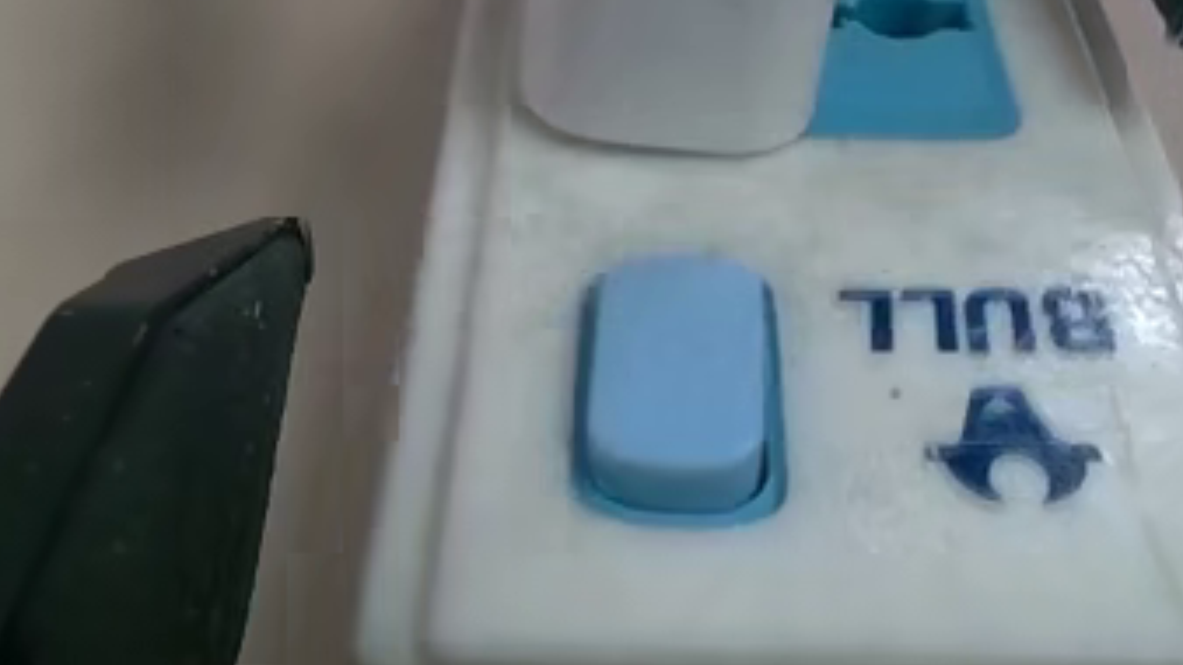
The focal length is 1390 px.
To put the strip on the opposite side of the blue switch in the camera's view, should it be moved right or left?
Left
If a cursor that belongs on the blue switch sat on the strip instead, which way would it be off, left or right?
Right
